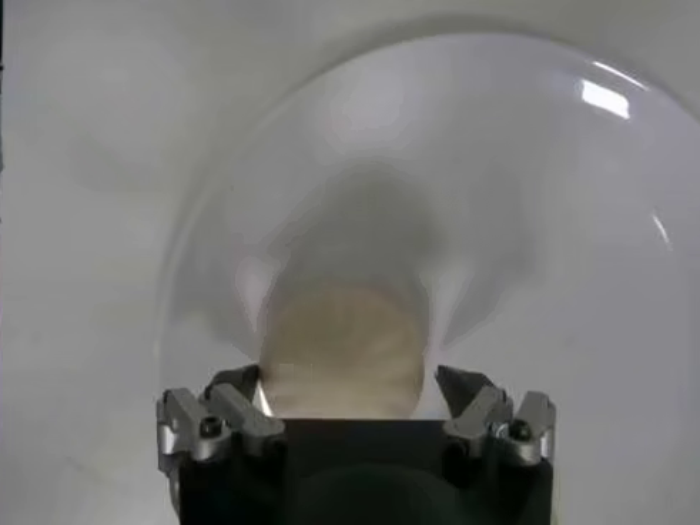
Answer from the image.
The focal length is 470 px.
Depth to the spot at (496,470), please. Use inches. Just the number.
5.6
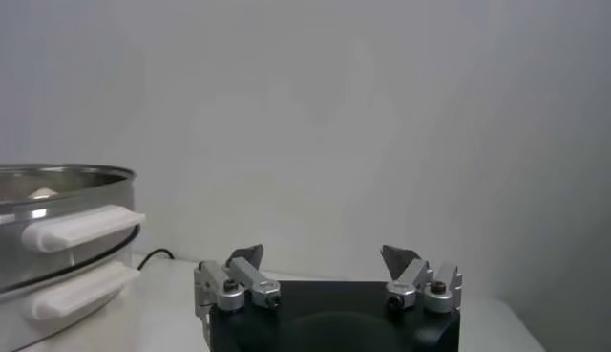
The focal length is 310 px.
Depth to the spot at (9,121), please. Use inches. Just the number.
28.5
